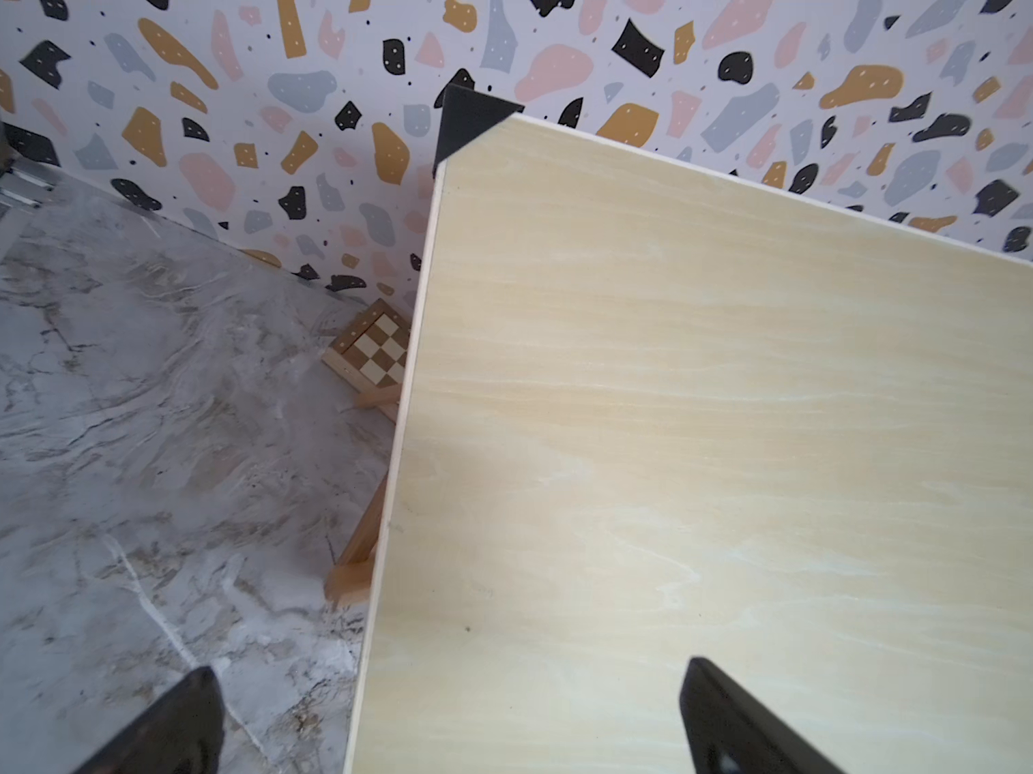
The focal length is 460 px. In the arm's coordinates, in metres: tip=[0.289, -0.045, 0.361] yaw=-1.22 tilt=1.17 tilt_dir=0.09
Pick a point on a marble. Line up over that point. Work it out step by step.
Marble: pixel (91, 518)
Going straight down, the gripper lands at: (210, 758)
Gap right in the picture ≈ -0.131 m
Gap up in the picture ≈ 0.146 m
Picture right, in the arm's axes = (cos(yaw), sin(yaw)) = (cos(-1.22), sin(-1.22)) = (0.344, -0.939)
Picture up, in the arm's axes = (-sin(yaw), cos(yaw)) = (0.939, 0.344)
Move = gap right × picture right + gap up × picture up = -0.131 × (0.344, -0.939) + 0.146 × (0.939, 0.344) = (0.092, 0.173) m
New position = tip + move = (0.289, -0.045) + (0.092, 0.173) = (0.381, 0.128) m
Length of the move = √(0.092² + 0.173²) = 0.196 m
Lined up before the move (within 0.02 m)? 0.196 ≥ 0.02, so no
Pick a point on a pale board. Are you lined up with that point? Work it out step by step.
Pale board: pixel (755, 444)
Going straight down, the gripper lands at: (210, 758)
Gap right in the picture ≈ 0.145 m
Gap up in the picture ≈ 0.097 m
Picture right, in the arm's axes = (cos(yaw), sin(yaw)) = (cos(-1.22), sin(-1.22)) = (0.344, -0.939)
Picture up, in the arm's axes = (-sin(yaw), cos(yaw)) = (0.939, 0.344)
Move = gap right × picture right + gap up × picture up = 0.145 × (0.344, -0.939) + 0.097 × (0.939, 0.344) = (0.141, -0.103) m
New position = tip + move = (0.289, -0.045) + (0.141, -0.103) = (0.430, -0.148) m
Length of the move = √(0.141² + (-0.103)²) = 0.175 m
Lined up (within 0.02 m)? 0.175 ≥ 0.02, so no
